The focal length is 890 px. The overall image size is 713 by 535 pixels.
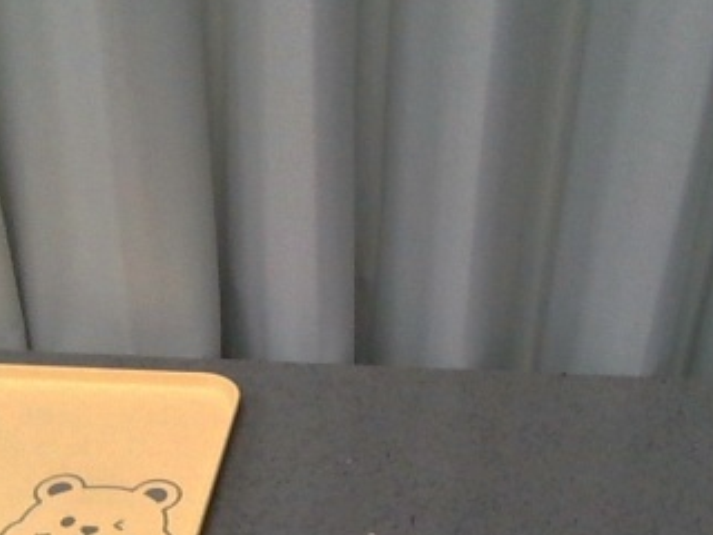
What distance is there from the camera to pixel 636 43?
25.41 inches

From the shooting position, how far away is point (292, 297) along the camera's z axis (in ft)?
2.337

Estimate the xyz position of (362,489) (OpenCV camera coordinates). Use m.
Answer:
(0.003, 0.144, 0.565)

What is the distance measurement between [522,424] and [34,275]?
40.3 centimetres

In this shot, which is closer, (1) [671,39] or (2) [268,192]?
(1) [671,39]

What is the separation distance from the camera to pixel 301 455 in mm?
599

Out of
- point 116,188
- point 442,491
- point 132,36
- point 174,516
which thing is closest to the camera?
point 174,516

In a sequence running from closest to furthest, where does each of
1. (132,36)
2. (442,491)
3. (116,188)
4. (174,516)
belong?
(174,516) < (442,491) < (132,36) < (116,188)

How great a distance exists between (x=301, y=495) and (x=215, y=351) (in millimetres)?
216

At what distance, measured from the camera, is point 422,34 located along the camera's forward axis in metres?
0.654

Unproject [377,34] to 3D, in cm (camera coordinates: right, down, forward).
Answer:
(1.4, -16.3, 65.8)

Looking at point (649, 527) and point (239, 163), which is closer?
point (649, 527)

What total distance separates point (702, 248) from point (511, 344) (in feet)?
0.545

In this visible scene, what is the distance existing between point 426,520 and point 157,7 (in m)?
0.383

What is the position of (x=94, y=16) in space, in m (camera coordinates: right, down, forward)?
(-0.174, -0.165, 0.604)

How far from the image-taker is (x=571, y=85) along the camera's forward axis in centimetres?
68.0

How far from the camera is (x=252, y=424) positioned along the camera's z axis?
0.635m

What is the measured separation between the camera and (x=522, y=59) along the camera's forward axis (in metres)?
0.652

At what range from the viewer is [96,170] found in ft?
2.157

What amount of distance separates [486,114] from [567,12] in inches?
3.58

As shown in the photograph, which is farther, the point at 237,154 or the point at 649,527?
the point at 237,154

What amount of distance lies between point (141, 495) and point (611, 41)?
450 mm

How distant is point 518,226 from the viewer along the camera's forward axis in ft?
2.328
